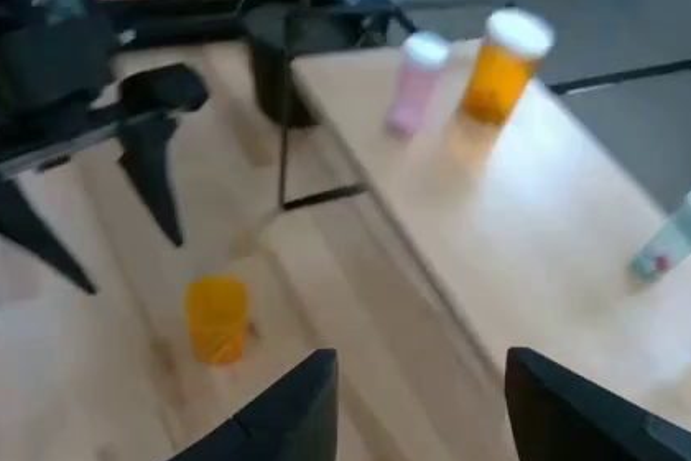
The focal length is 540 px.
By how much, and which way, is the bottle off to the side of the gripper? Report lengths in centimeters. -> left 12.3 cm
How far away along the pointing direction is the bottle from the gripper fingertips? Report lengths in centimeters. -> roughly 23.6 cm
